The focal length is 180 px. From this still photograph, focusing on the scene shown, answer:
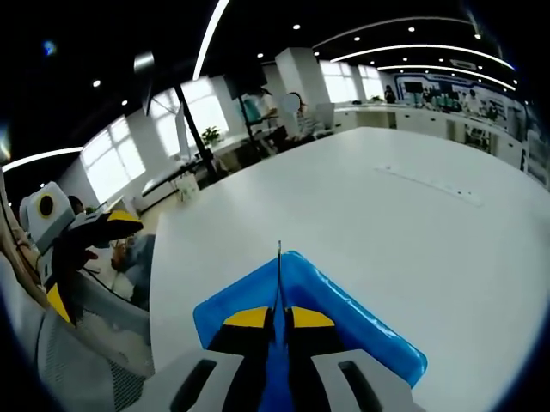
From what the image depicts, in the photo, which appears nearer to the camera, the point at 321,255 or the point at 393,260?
the point at 393,260

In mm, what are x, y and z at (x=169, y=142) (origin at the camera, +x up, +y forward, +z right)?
(1714, 3208, -2351)

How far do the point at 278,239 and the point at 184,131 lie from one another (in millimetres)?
624

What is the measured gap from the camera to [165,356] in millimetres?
148

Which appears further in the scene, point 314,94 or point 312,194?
point 314,94

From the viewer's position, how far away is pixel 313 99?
10.523 ft

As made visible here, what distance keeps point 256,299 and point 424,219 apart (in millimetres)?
275

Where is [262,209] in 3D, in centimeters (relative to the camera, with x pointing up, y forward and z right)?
(2.2, 38.4, -3.1)

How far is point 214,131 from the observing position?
2.64 meters

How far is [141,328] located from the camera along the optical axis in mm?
184

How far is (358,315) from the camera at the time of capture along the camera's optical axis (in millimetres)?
110

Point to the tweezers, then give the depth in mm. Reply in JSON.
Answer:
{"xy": [279, 270], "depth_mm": 179}

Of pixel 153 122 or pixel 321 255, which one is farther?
pixel 153 122

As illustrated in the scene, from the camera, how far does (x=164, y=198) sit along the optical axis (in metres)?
3.62

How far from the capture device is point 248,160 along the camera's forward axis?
2.67 metres

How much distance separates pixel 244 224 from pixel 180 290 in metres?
0.18

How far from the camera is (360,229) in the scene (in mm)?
253

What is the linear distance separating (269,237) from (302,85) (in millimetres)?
3890

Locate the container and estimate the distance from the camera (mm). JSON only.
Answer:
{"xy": [352, 313], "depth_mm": 117}
